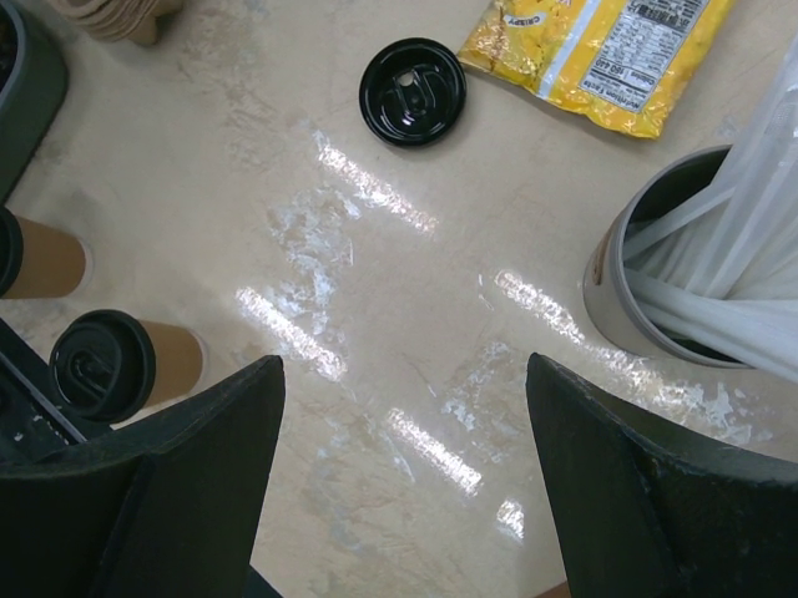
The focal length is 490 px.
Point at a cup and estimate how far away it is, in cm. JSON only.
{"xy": [117, 364], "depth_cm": 35.2}
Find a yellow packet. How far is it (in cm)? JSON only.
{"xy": [611, 61], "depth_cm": 36.2}
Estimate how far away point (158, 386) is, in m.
0.379
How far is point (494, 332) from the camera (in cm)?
39.7
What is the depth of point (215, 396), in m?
0.106
